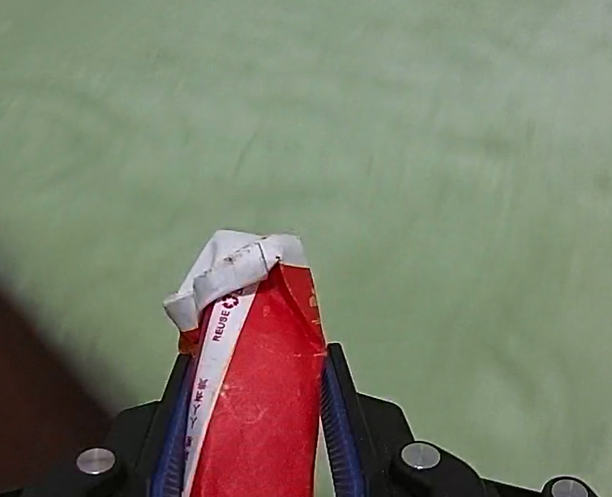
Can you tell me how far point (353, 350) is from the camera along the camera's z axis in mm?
283

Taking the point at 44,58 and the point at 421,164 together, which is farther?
the point at 44,58

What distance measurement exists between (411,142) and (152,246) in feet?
0.696

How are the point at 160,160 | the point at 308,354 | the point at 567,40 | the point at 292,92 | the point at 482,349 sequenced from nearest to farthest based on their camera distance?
the point at 308,354 → the point at 482,349 → the point at 160,160 → the point at 292,92 → the point at 567,40

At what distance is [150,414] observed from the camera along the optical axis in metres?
0.090

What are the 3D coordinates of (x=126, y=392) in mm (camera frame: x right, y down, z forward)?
(-112, 91, 292)

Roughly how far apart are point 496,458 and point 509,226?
0.518ft

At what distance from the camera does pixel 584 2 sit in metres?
0.544

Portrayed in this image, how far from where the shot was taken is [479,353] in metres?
0.278

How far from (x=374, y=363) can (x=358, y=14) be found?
40.6 cm

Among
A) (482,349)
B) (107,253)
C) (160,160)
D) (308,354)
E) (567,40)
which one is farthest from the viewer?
(567,40)

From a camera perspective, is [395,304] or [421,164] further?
[421,164]

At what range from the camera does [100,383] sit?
0.309 m

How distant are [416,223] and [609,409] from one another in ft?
0.594

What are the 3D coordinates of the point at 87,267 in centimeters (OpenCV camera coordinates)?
(-15.4, 1.3, 33.0)

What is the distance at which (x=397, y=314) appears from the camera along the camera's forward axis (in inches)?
11.56

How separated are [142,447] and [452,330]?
0.237m

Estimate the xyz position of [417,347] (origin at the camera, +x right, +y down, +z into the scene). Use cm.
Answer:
(6.5, 5.7, 28.1)

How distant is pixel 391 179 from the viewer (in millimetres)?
358

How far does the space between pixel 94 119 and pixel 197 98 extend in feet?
0.325

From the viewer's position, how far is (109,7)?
0.580m

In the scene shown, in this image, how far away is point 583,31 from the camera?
1.627 ft

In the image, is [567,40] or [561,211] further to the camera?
[567,40]
